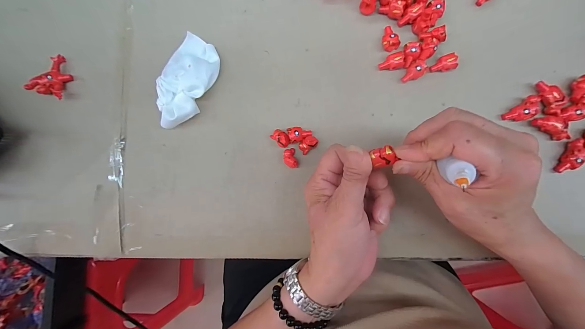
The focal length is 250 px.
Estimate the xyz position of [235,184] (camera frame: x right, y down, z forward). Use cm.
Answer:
(-6.1, 2.2, 27.0)

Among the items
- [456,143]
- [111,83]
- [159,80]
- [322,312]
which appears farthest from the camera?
[111,83]

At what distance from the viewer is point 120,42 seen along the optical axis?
28.1 centimetres

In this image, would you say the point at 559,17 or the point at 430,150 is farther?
the point at 559,17

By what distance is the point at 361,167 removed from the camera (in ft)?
0.659

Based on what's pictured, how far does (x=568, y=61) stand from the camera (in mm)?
264

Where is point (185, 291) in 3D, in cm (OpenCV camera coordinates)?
(-35.0, 41.5, 81.5)

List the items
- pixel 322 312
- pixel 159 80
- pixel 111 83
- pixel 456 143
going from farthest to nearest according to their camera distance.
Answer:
1. pixel 111 83
2. pixel 159 80
3. pixel 322 312
4. pixel 456 143

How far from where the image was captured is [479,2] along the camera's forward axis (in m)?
0.269

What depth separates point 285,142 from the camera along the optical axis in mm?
262

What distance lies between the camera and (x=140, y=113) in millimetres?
277

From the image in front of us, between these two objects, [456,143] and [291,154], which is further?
[291,154]

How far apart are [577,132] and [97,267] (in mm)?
811

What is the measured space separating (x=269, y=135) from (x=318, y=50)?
0.109 metres

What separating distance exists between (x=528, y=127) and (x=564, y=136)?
1.18 inches

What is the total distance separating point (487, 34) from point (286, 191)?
0.275m

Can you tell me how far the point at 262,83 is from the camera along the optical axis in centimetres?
27.2

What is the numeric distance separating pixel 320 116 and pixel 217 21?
0.506ft

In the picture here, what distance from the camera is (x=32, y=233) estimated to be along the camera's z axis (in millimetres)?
282

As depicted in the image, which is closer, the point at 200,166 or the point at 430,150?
the point at 430,150

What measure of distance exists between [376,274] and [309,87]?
0.231 meters

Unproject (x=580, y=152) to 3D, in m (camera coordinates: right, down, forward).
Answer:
(0.284, -0.012, 0.247)

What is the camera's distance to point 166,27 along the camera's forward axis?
27.9 centimetres
